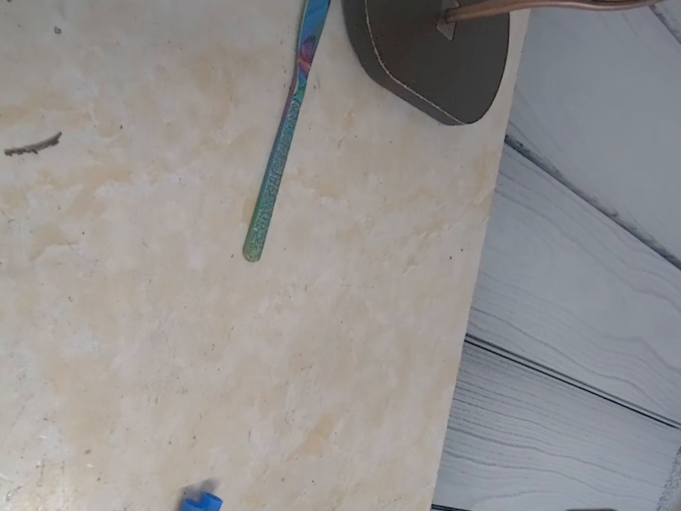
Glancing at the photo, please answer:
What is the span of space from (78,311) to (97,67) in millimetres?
116

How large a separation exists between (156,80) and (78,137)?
0.182ft

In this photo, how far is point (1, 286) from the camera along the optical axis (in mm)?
228

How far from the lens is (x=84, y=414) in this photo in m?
0.27

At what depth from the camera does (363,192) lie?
45.2 cm

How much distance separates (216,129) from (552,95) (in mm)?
468

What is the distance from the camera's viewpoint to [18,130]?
23.1 centimetres

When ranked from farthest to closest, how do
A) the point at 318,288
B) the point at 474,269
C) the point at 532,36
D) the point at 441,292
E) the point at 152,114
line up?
the point at 532,36 > the point at 474,269 > the point at 441,292 > the point at 318,288 > the point at 152,114

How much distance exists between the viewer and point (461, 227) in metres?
0.59

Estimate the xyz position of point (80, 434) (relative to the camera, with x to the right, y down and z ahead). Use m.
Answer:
(-0.149, 0.095, 0.267)

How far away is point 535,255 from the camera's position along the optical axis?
682mm

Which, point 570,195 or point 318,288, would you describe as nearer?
point 318,288

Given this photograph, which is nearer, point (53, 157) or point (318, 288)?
point (53, 157)

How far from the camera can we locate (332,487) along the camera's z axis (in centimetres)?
48.3

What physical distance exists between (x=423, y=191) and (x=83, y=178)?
33.3 cm

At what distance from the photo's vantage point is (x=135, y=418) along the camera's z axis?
0.973ft

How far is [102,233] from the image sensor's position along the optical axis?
0.27 metres

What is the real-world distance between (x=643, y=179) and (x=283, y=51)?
17.11 inches

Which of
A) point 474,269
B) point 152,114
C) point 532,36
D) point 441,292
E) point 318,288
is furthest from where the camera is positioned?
point 532,36

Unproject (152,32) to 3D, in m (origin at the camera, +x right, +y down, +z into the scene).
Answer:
(-0.100, -0.109, 0.285)

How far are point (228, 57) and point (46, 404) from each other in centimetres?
21.7

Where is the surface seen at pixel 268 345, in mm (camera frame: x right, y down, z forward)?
(-54, 64, 386)

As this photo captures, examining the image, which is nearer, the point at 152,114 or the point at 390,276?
the point at 152,114
